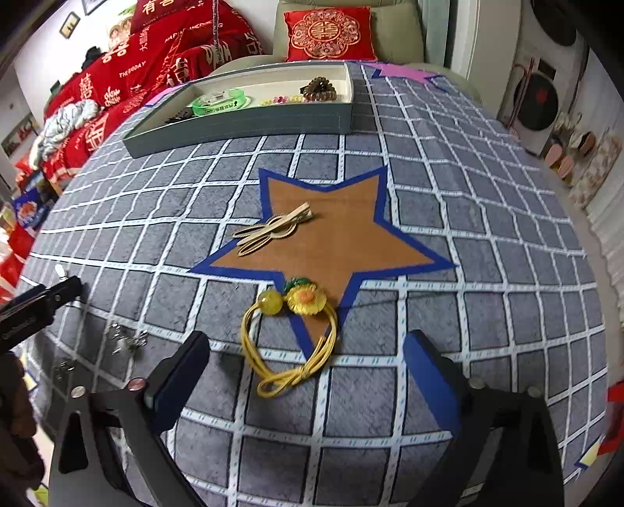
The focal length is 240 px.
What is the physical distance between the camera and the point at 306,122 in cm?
20.3

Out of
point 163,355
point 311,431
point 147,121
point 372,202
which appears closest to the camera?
point 311,431

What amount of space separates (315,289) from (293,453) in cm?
8.8

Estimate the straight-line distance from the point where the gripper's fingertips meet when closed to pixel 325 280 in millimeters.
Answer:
31

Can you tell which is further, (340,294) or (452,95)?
(452,95)

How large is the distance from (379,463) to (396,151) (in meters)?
0.24

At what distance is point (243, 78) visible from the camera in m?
0.32

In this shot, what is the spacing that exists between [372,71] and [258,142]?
0.35 m

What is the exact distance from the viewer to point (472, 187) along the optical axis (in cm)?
16.8

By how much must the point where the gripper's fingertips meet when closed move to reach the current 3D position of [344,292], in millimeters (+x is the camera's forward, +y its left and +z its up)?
(2, -20, 22)

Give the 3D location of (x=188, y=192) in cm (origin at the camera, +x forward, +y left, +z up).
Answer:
(18.7, 10.3, 6.5)

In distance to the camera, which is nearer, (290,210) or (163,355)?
(163,355)

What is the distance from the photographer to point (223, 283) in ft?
0.46

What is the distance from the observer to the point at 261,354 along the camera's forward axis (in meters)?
0.12

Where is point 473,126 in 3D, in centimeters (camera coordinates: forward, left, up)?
(23.4, -23.9, 20.0)

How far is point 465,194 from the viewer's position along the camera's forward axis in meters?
0.16

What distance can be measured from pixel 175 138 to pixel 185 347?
24.8 cm

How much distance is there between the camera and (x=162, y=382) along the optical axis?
0.07 m

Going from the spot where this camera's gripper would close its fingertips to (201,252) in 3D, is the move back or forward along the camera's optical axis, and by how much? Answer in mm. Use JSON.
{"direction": "forward", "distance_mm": 24}

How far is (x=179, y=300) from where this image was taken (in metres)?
0.14

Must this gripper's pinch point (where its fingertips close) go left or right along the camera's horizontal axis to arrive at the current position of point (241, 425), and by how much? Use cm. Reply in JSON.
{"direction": "left", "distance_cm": 3.4}

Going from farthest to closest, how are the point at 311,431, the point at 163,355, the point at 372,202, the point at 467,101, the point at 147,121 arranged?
the point at 467,101 → the point at 147,121 → the point at 372,202 → the point at 163,355 → the point at 311,431

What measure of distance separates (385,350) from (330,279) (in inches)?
1.98

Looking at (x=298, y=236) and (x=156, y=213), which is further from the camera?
(x=156, y=213)

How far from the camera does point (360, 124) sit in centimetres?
22.2

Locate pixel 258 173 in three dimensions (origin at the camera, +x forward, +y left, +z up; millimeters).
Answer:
(189, 39, 78)

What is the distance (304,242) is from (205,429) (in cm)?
12.6
